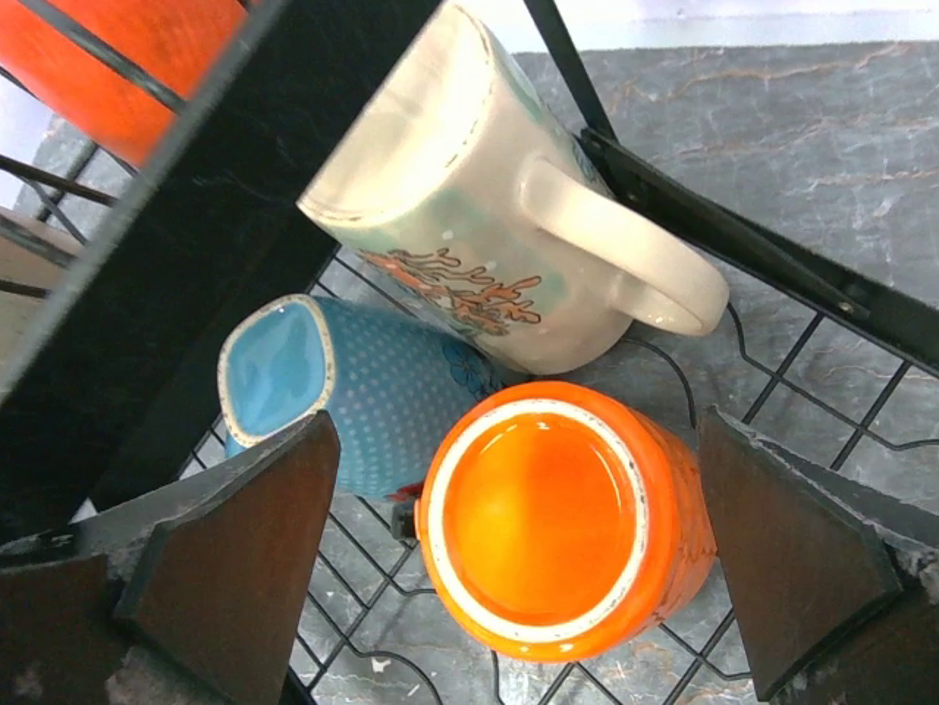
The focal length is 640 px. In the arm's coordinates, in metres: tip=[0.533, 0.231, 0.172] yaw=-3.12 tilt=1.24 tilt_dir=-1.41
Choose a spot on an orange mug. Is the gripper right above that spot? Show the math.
Orange mug: pixel (564, 514)
Where the gripper would land: (571, 456)
Offset right in the image ≈ -0.003 m
Offset up in the image ≈ -0.017 m
Image right, in the arm's axes = (cos(yaw), sin(yaw)) = (cos(-3.12), sin(-3.12)) = (-1.000, -0.022)
Image up, in the arm's axes = (-sin(yaw), cos(yaw)) = (0.022, -1.000)
Move = offset right × image right + offset up × image up = -0.003 × (-1.000, -0.022) + (-0.017) × (0.022, -1.000) = (0.003, 0.017) m
Target = tip + move = (0.533, 0.231) + (0.003, 0.017) = (0.536, 0.248) m
Distance to move = √(0.003² + 0.017²) = 0.017 m
Lined up (within 0.02 m)? 0.017 < 0.02, so yes
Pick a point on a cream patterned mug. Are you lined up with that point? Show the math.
Cream patterned mug: pixel (476, 221)
Where the gripper would land: (571, 456)
Offset right in the image ≈ -0.014 m
Offset up in the image ≈ 0.060 m
Image right, in the arm's axes = (cos(yaw), sin(yaw)) = (cos(-3.12), sin(-3.12)) = (-1.000, -0.022)
Image up, in the arm's axes = (-sin(yaw), cos(yaw)) = (0.022, -1.000)
Move = offset right × image right + offset up × image up = -0.014 × (-1.000, -0.022) + 0.060 × (0.022, -1.000) = (0.015, -0.060) m
Target = tip + move = (0.533, 0.231) + (0.015, -0.060) = (0.548, 0.171) m
Distance to move = √(0.015² + (-0.060)²) = 0.062 m
Lined up (within 0.02 m)? 0.062 ≥ 0.02, so no
